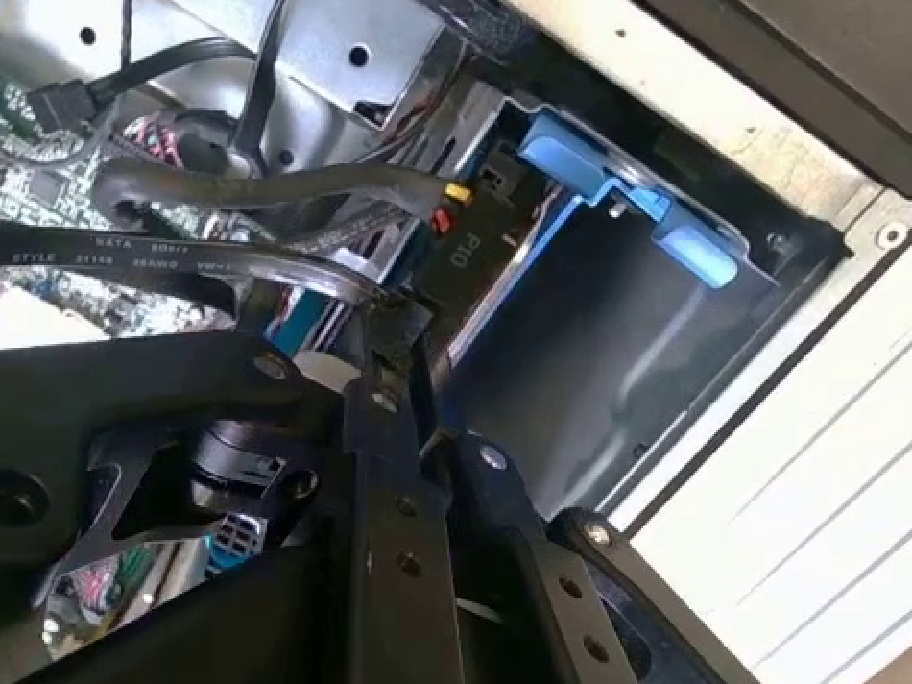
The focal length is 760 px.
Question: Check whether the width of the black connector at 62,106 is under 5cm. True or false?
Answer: True.

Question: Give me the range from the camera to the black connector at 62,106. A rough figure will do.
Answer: 24cm.

